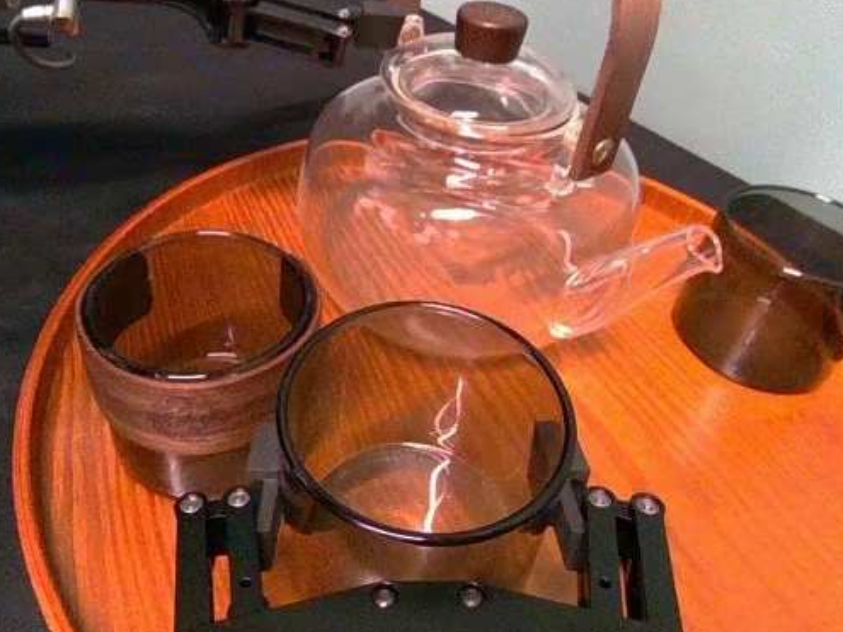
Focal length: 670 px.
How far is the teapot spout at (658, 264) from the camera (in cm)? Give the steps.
True size ≈ 6.3 cm
Edges: (554, 314), (717, 237)
Size in the image = √((717 - 554)² + (314 - 237)²) = 180 px
Distance from the camera = focal length × true size / size in the image = 670 × 6.3 / 180 = 23.4 cm
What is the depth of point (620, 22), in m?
0.195
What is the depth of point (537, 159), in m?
0.236
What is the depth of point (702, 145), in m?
0.456
